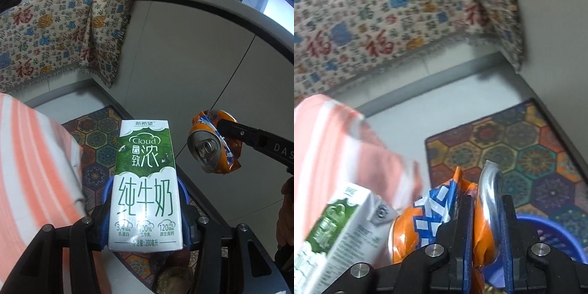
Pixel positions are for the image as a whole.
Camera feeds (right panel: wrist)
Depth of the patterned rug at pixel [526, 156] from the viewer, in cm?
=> 75.5 cm.
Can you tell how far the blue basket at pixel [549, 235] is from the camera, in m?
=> 0.381 m.
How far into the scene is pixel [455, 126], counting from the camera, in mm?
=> 963 mm.
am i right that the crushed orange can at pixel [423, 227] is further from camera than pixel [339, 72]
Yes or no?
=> No.
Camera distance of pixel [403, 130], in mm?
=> 1061 mm.
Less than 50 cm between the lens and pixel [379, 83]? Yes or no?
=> No.
